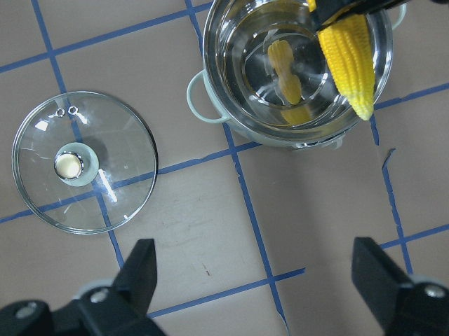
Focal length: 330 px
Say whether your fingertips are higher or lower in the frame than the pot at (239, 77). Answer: lower
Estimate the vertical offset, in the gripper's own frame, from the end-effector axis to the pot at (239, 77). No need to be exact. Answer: up by 4 inches
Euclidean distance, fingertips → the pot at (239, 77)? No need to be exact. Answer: 15 inches
